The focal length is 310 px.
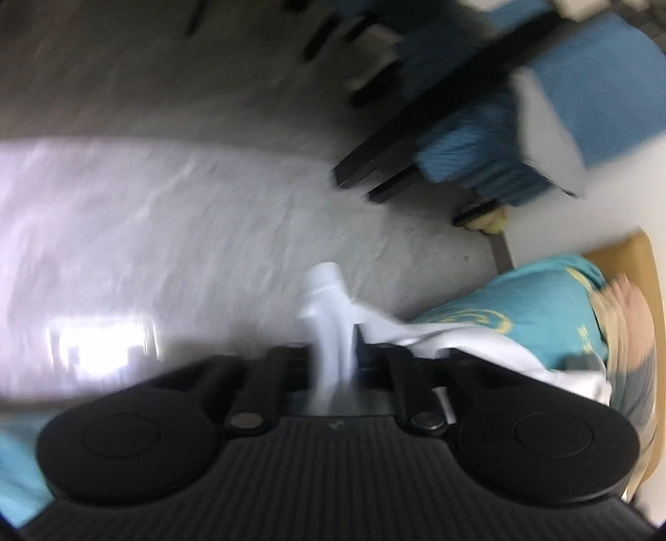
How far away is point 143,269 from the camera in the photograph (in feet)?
1.32

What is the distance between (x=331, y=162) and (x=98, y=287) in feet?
1.79

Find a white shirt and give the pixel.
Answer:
(437, 337)

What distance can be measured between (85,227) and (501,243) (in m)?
1.15

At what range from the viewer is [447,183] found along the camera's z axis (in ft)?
3.17

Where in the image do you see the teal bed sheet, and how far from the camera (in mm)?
(537, 308), 255 mm

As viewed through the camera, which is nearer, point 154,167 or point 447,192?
point 154,167

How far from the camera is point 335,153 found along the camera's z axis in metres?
0.70

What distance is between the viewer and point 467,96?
1.396 ft

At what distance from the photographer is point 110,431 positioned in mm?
43

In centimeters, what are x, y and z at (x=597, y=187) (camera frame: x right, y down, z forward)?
(80.5, -22.4, 68.9)

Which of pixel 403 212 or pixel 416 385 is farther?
pixel 403 212

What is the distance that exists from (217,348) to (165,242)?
184 mm

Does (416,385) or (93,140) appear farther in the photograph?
(93,140)

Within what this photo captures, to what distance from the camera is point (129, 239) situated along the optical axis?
1.307 ft

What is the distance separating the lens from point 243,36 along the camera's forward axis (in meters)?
0.65

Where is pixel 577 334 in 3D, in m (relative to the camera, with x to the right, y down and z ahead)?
(0.276, 0.086, 0.270)

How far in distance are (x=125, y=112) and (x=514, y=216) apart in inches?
44.58

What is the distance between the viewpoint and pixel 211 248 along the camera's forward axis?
1.567 ft
